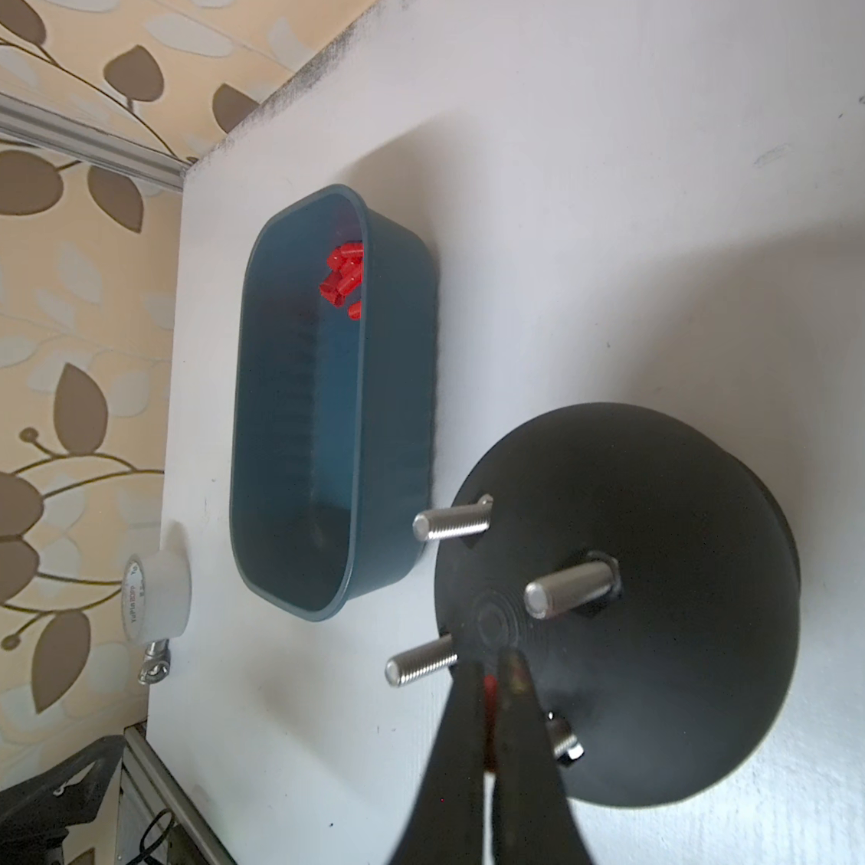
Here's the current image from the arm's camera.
(1) What's the forward offset of the blue tray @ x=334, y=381 from the fingertips along the tool axis? Answer in inches. A rough figure will do. Tell me briefly.
Solution: Roughly 12 inches ahead of the tips.
(2) how much left or right till im lined up with the blue tray
Answer in inches. A rough figure will do. Tell me briefly.
Solution: 5 inches to the left, approximately.
